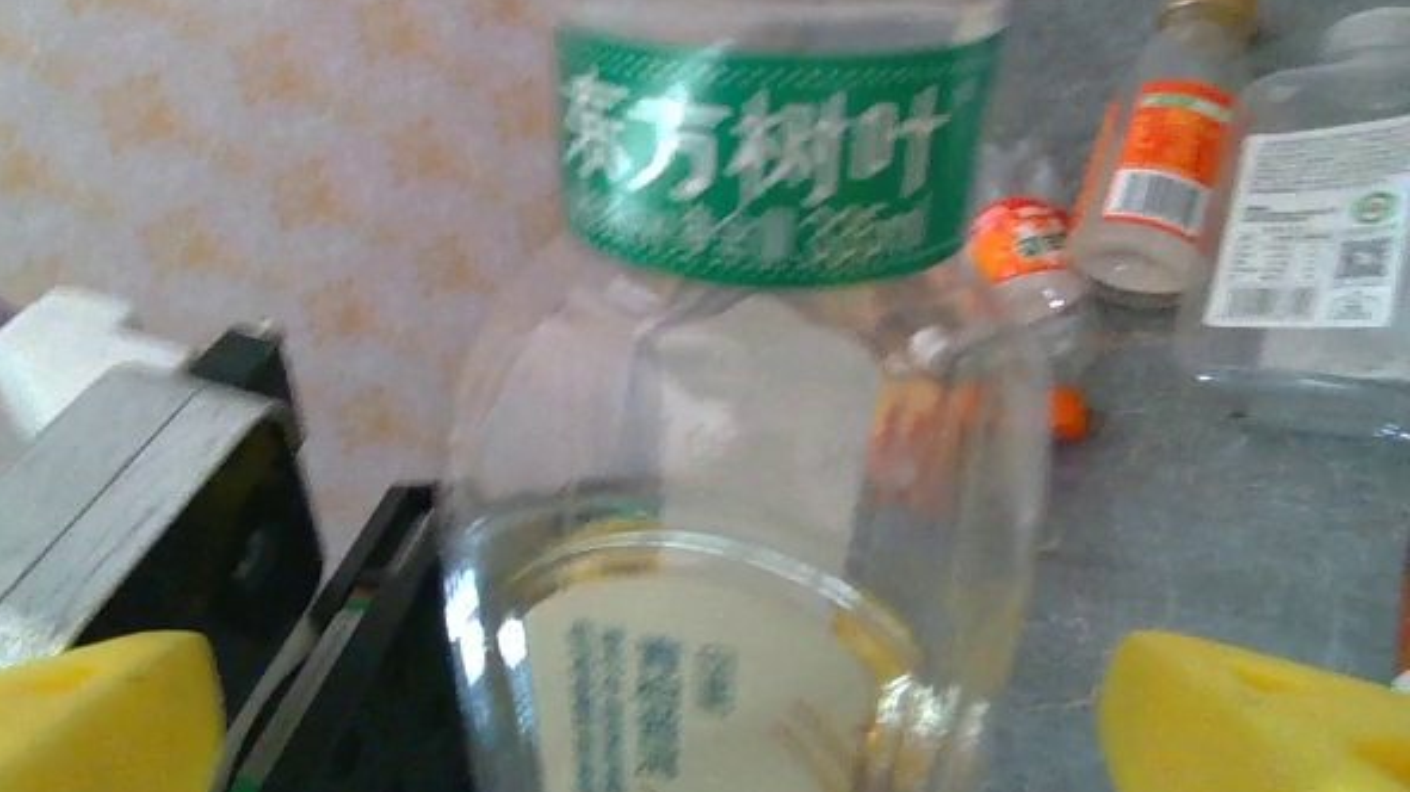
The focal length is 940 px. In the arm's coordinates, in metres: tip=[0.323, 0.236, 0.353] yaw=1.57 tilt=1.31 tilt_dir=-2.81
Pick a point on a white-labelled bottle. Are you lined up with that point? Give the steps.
White-labelled bottle: pixel (1315, 237)
Spot straight below the gripper: below the image
Gap right in the image ≈ 0.045 m
Gap up in the image ≈ 0.210 m
Image right, in the arm's axes = (cos(yaw), sin(yaw)) = (cos(1.57), sin(1.57)) = (0.001, 1.000)
Image up, in the arm's axes = (-sin(yaw), cos(yaw)) = (-1.000, 0.001)
Move = gap right × image right + gap up × image up = 0.045 × (0.001, 1.000) + 0.210 × (-1.000, 0.001) = (-0.210, 0.045) m
Goal = tip + move = (0.323, 0.236) + (-0.210, 0.045) = (0.113, 0.281) m
Distance to move = √((-0.210)² + 0.045²) = 0.215 m
Lined up (within 0.02 m)? 0.215 ≥ 0.02, so no
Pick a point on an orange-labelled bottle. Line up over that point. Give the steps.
Orange-labelled bottle: pixel (1160, 153)
Spot straight below the gripper: below the image
Gap right in the image ≈ 0.015 m
Gap up in the image ≈ 0.278 m
Image right, in the arm's axes = (cos(yaw), sin(yaw)) = (cos(1.57), sin(1.57)) = (0.001, 1.000)
Image up, in the arm's axes = (-sin(yaw), cos(yaw)) = (-1.000, 0.001)
Move = gap right × image right + gap up × image up = 0.015 × (0.001, 1.000) + 0.278 × (-1.000, 0.001) = (-0.278, 0.015) m
Goal = tip + move = (0.323, 0.236) + (-0.278, 0.015) = (0.045, 0.251) m
Distance to move = √((-0.278)² + 0.015²) = 0.278 m
Lined up before the move (within 0.02 m)? 0.278 ≥ 0.02, so no
